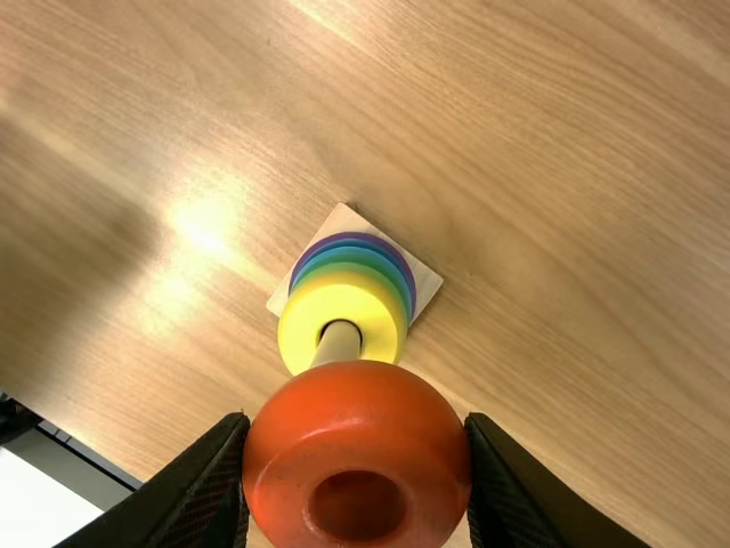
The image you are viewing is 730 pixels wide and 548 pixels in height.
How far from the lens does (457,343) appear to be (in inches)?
12.08

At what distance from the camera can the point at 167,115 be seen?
11.57 inches

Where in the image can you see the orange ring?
(356, 394)

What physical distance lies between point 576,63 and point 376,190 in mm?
151

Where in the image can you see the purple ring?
(355, 235)

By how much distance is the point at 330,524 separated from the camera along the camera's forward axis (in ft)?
0.272

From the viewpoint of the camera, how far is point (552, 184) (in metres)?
0.291

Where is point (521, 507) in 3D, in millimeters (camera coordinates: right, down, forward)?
(27, 38, 72)

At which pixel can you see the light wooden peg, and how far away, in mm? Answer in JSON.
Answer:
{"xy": [339, 344], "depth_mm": 149}

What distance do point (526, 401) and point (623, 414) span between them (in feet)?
0.228

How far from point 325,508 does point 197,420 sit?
26.7 cm

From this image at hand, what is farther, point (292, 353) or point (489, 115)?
point (489, 115)

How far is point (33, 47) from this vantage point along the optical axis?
29.1 cm

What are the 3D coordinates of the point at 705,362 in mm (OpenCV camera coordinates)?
(241, 60, 303)

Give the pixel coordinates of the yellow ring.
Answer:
(299, 331)

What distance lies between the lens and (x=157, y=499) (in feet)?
0.206

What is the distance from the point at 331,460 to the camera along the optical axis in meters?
0.076

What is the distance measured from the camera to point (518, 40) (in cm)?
28.0

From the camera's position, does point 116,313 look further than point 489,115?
Yes

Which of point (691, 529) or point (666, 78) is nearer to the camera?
point (666, 78)

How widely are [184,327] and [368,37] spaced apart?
0.232m
